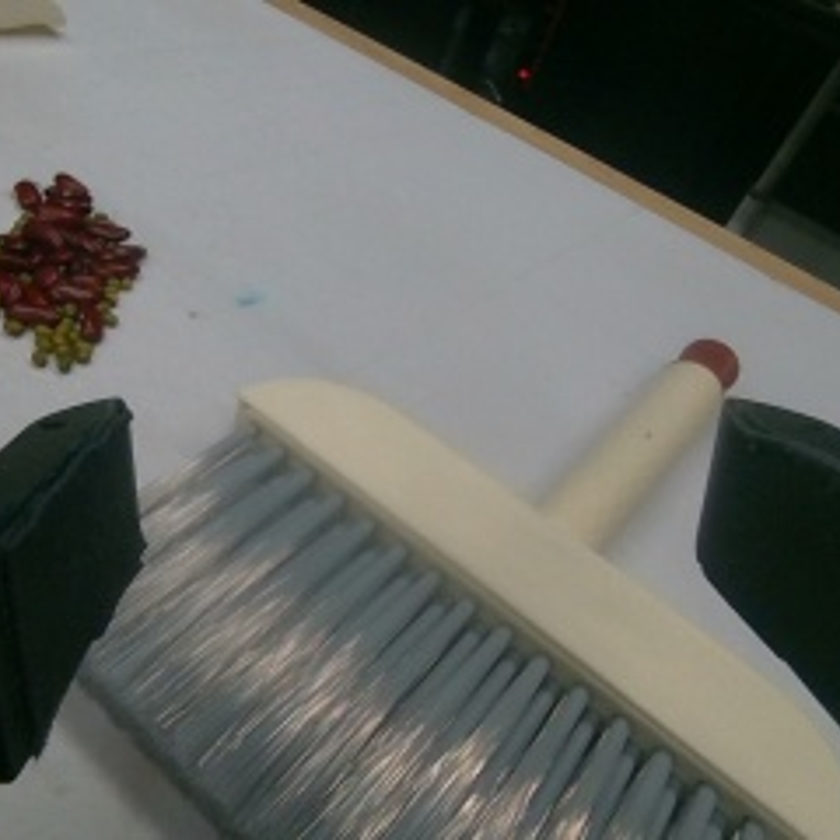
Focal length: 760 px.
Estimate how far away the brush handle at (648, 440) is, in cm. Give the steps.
Physical span ~ 2.1 cm
Opposite edges: (623, 418), (672, 463)
Span in pixels = sqrt((672 - 623)**2 + (463 - 418)**2) = 67 px
Depth = focal length * physical span / span in pixels = 760 * 2.1 / 67 = 23.8 cm
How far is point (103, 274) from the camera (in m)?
0.24
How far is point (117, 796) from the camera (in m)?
0.14
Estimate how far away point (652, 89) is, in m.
1.65
